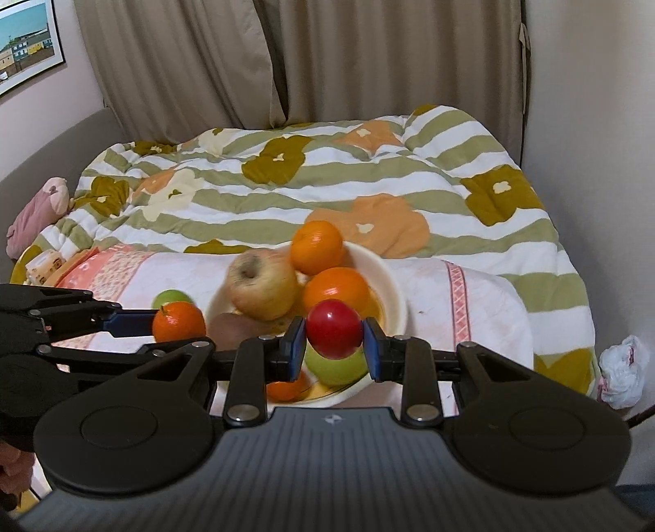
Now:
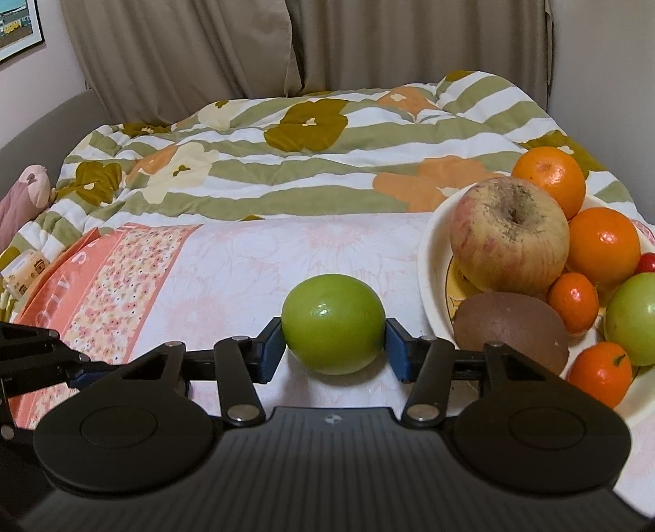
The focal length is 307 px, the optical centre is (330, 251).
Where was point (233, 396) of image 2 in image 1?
on the gripper
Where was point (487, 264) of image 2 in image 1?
[230, 296]
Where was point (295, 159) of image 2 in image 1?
[258, 192]
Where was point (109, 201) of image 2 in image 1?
[117, 213]
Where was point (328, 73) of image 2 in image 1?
[311, 106]
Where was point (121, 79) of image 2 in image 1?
[135, 100]
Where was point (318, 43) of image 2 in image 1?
[300, 79]
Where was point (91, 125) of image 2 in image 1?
[108, 141]
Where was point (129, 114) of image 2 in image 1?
[143, 132]
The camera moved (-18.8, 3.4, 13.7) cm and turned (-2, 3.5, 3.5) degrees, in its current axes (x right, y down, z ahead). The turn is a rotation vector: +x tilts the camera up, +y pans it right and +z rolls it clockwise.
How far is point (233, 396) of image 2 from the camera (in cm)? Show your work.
In image 1: it moves with the camera, so can't triangulate
Depth by eye: about 6.4 cm
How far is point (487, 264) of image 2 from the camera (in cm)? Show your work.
In image 1: (230, 296)
Lens distortion: too large to triangulate
Depth by eye: about 13.8 cm
